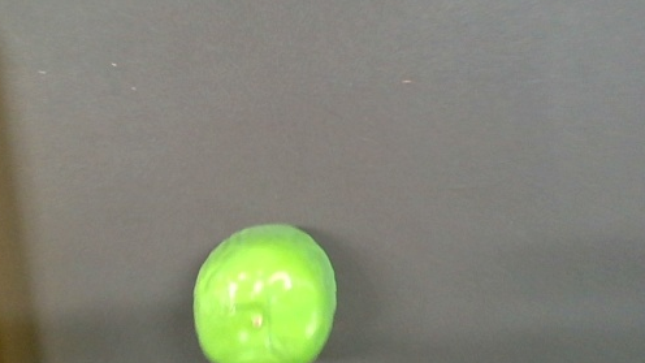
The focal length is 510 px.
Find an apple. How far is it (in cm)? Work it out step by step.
Pixel: (264, 301)
Opposite edges: (193, 303), (336, 303)
Size in pixels = 336 - 193 = 143 px
Physical size ~ 6.8 cm
Depth = focal length * physical size / size in pixels = 510 * 6.8 / 143 = 24.3 cm
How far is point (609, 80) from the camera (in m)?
0.27
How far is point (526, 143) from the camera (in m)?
0.27
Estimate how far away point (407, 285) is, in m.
0.28
